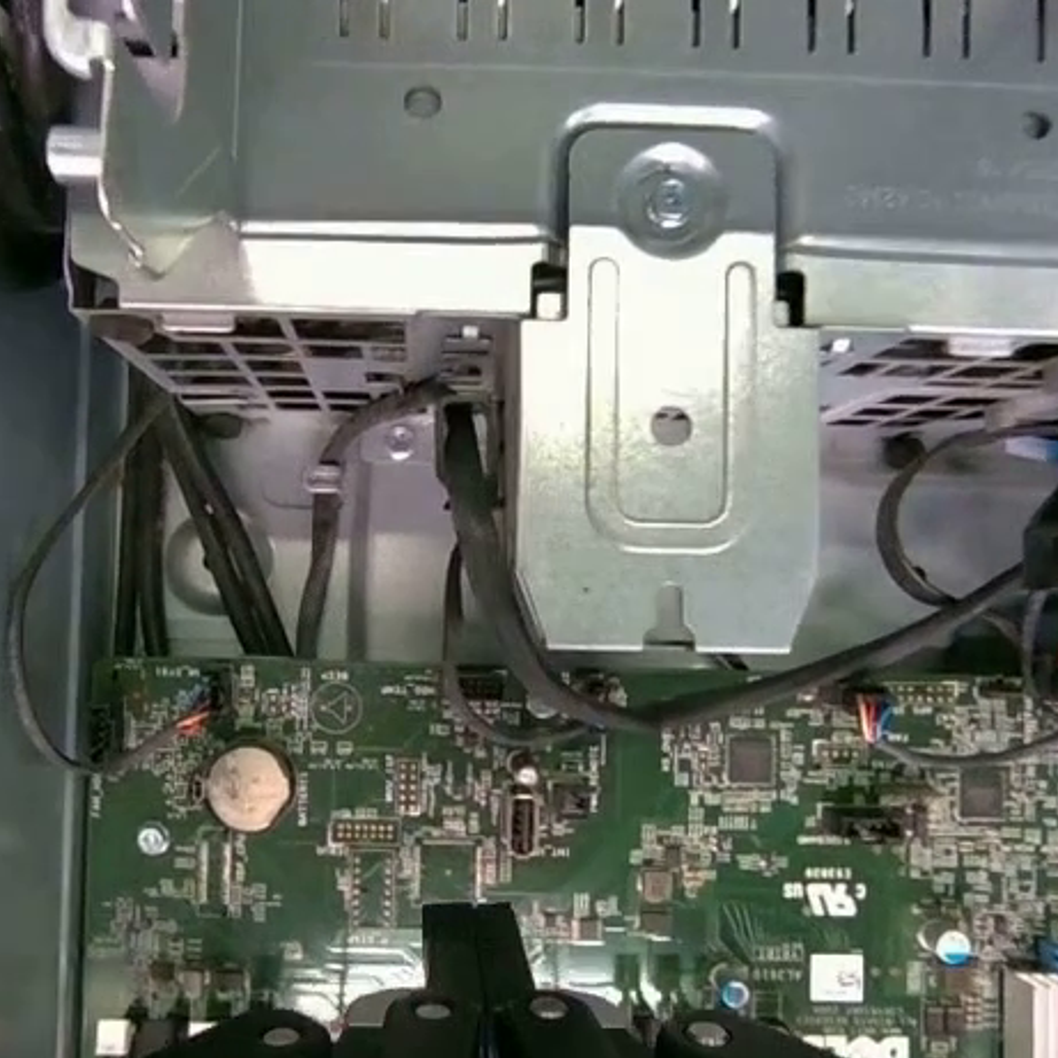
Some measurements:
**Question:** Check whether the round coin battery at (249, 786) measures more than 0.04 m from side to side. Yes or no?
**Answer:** No

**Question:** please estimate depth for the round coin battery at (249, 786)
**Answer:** 21.6 cm or so.

